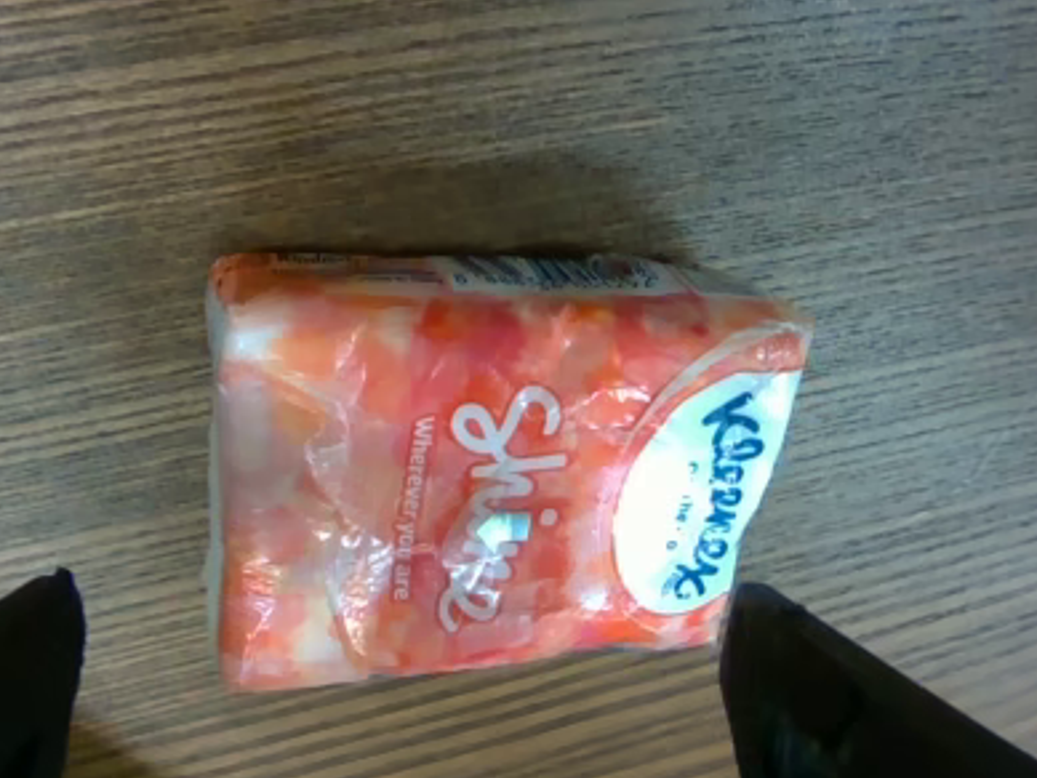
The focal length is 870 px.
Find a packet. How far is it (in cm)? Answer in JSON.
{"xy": [502, 416], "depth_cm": 10.3}
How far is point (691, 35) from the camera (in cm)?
11.8
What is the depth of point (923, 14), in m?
0.124
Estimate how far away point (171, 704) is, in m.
0.145
